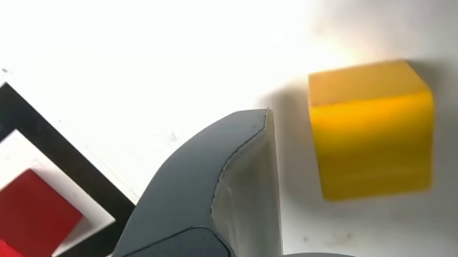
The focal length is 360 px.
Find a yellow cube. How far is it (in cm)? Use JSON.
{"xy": [373, 132], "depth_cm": 12.3}
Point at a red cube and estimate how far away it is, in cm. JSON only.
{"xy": [20, 232], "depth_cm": 17.3}
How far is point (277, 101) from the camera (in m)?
0.16
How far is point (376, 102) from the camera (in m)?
0.12
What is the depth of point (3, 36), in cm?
15.8
